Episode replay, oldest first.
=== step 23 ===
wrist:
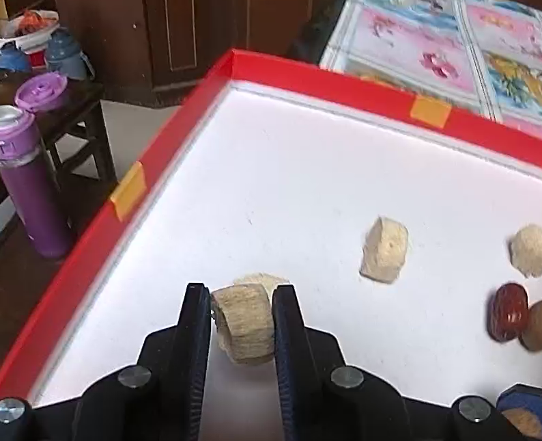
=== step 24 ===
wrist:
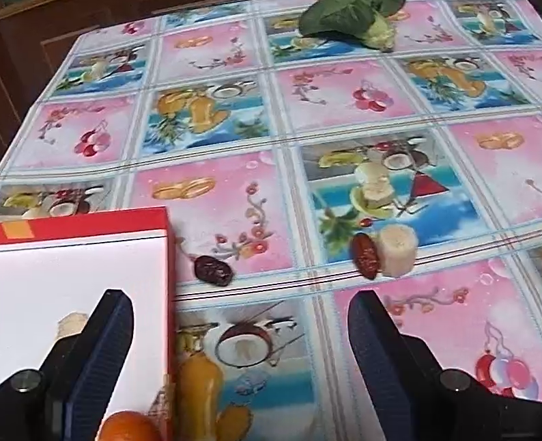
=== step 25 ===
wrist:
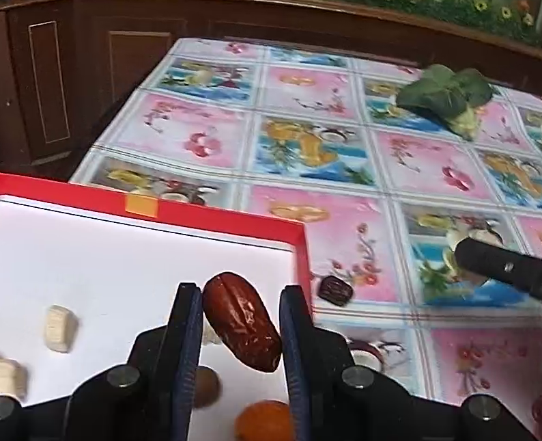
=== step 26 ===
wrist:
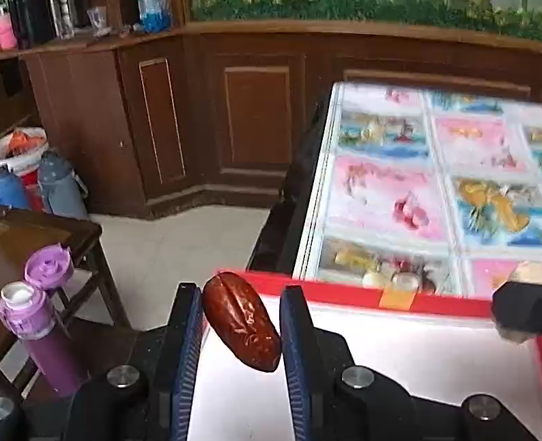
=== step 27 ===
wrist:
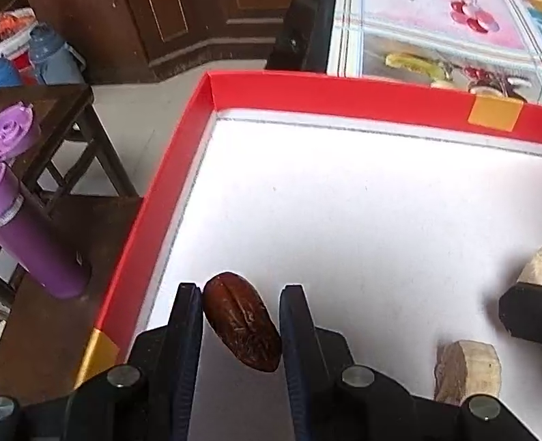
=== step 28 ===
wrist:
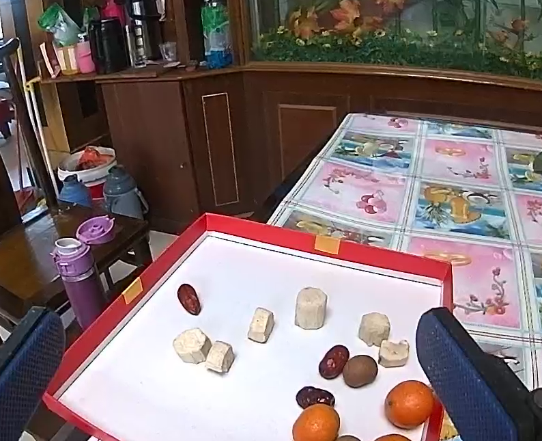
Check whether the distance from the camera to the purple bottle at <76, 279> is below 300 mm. No.
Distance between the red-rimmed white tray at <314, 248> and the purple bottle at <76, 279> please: 383 mm.
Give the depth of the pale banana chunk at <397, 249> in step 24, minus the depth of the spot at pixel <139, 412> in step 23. 176 mm.
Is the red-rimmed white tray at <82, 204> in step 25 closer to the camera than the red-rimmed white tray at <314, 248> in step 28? Yes.
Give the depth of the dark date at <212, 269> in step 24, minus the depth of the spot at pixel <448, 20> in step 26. -933 mm.
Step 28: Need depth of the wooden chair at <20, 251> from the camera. 918 mm.
